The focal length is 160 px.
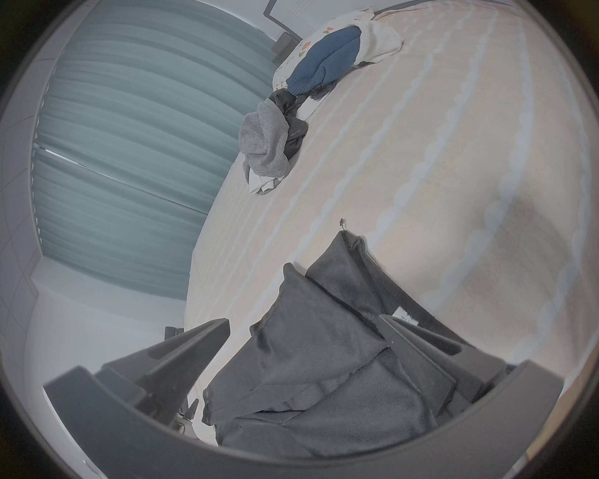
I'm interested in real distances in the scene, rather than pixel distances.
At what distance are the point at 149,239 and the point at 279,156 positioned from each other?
6.313ft

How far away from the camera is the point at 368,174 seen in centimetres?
17.0

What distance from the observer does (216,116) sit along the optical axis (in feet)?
3.35

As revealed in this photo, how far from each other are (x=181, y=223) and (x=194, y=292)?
40.64 inches

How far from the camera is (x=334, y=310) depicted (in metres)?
0.14

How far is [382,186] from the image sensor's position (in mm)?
153

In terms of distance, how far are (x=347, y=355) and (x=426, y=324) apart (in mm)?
67

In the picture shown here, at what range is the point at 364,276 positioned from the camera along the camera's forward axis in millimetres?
133

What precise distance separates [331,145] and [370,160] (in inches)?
3.78

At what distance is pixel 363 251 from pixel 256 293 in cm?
20.8

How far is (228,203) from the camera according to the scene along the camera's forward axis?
0.69 meters

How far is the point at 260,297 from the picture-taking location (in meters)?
0.26

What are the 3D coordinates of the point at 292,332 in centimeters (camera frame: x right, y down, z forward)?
(-0.8, 10.7, 17.1)

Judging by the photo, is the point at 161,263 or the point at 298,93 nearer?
the point at 298,93

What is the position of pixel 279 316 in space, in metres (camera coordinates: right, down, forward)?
(-0.026, 0.100, 0.199)

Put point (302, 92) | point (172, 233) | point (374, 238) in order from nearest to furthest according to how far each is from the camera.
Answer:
point (374, 238) < point (302, 92) < point (172, 233)

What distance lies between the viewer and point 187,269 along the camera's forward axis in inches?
71.57

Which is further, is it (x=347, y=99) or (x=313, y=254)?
(x=347, y=99)

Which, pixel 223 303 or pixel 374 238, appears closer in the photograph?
pixel 374 238

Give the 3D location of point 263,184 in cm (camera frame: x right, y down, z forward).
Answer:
(-8.1, -12.5, 34.8)

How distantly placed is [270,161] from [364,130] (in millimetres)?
183

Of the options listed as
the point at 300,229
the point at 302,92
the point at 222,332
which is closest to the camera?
the point at 222,332

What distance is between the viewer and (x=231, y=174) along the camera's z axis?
0.94m
